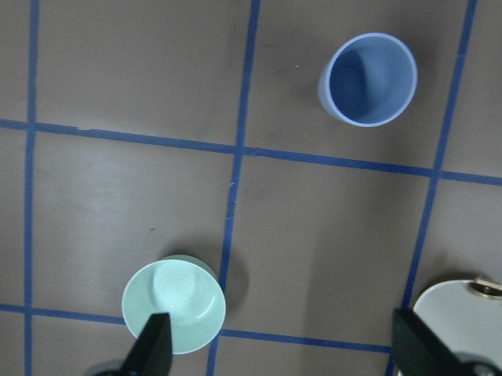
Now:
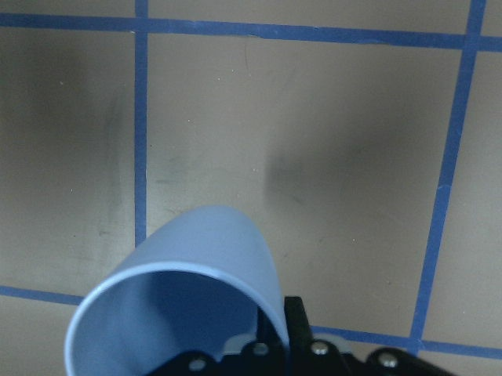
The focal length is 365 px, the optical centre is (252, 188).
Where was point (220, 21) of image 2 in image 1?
out of view
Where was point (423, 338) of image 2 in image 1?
[441, 168]
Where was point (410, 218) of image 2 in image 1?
[437, 77]
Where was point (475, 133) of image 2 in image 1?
[480, 18]
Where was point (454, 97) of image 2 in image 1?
out of view
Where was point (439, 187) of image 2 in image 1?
[456, 55]
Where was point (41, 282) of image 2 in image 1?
[158, 128]
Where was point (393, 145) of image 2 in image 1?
[428, 24]
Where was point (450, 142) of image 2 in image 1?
[464, 24]
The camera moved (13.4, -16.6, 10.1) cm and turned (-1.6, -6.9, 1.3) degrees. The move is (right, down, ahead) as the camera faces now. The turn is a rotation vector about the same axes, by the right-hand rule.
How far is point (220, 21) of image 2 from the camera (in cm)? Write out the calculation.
Match in image 1: out of view, so can't triangulate
Depth by eye ≈ 26.6 cm
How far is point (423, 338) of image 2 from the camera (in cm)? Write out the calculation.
Match in image 1: (441, 168)
Lens distortion: small
Corrected for the turn = (441, 168) rotated by (1.6, 6.9, -1.3) degrees = (501, 151)
Parallax in y = 151 - 338 = -187 px
Pixels from centre = 151 - 188 = -37 px
Depth = (focal length × move down - pixels from centre × move ahead) / parallax = (365 × (-16.6) - (-37) × 10.1) / (-187) = (-6059 - (-373.7)) / (-187) = -5685.3 / (-187) = 30.4 cm
